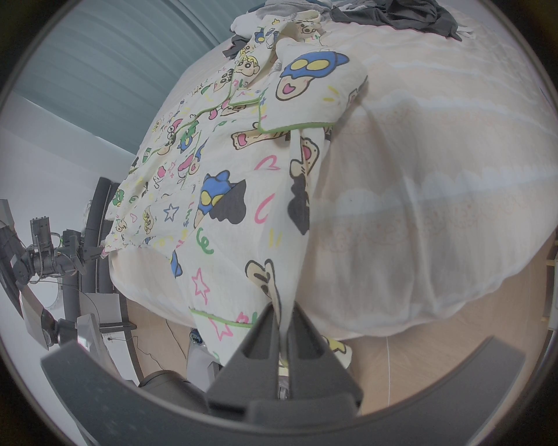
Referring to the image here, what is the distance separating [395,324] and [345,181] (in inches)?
3.82

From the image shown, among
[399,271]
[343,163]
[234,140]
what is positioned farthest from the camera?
[234,140]

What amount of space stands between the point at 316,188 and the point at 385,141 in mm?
60

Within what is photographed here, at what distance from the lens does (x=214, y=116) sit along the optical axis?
16.7cm

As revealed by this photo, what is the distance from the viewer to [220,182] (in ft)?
0.37

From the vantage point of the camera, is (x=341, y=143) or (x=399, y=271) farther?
(x=341, y=143)

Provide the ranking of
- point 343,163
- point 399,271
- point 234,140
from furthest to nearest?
point 234,140 → point 343,163 → point 399,271

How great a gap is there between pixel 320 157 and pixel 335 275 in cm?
7.2

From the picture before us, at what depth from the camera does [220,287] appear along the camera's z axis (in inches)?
3.87

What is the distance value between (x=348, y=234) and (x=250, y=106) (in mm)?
143

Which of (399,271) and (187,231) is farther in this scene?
(187,231)

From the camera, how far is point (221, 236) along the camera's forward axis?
10.5 centimetres

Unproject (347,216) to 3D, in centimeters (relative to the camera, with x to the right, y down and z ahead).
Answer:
(4.1, -0.4, 8.5)

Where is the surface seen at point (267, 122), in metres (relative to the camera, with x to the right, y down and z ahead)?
(-0.007, -0.066, 0.087)

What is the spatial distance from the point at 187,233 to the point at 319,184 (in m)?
0.12

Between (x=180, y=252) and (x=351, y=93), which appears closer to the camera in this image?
(x=351, y=93)

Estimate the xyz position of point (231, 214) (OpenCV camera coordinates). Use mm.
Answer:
(-34, -6, 105)

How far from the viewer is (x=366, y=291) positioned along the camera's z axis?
0.08 metres

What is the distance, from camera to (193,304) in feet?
0.36

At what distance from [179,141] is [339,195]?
0.838 feet

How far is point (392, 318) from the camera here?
6.8 cm

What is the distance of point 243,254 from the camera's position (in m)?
0.10

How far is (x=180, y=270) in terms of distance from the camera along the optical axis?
12.0 centimetres
